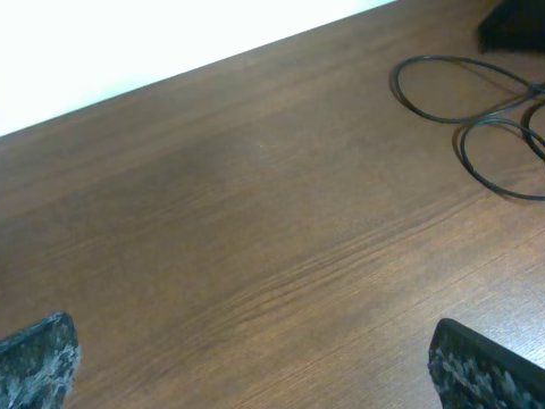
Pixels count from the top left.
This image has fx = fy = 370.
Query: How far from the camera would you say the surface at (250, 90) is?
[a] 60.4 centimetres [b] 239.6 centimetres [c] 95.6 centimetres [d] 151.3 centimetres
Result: a
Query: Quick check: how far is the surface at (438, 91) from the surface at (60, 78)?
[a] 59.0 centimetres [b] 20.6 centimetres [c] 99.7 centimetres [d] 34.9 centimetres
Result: a
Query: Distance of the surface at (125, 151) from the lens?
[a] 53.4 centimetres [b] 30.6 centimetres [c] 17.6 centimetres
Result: a
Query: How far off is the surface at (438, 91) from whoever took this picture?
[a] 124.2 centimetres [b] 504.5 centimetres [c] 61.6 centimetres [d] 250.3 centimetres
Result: c
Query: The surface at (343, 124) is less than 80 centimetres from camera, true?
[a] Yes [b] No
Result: a
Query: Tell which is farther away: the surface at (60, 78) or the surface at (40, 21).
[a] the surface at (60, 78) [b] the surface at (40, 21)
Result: a
